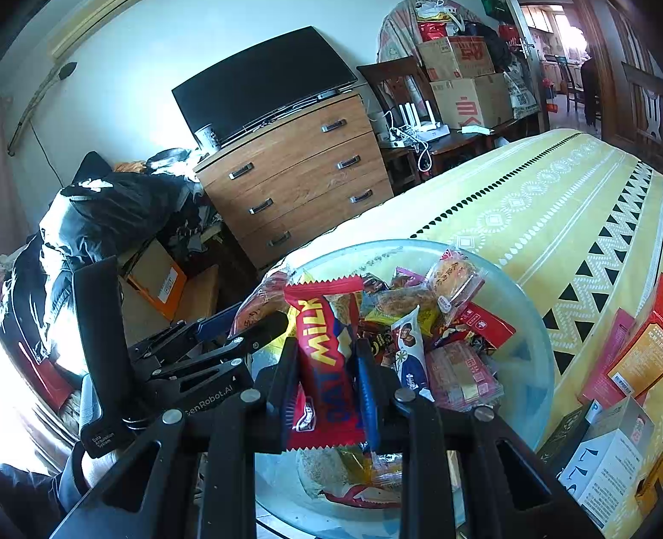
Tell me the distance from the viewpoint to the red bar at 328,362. 0.101 m
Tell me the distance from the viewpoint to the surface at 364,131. 1.039 m
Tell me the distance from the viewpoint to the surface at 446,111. 1.247 m
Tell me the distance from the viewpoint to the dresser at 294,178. 1.055 m
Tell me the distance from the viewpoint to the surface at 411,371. 0.207 m
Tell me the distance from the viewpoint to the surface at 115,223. 0.639 m
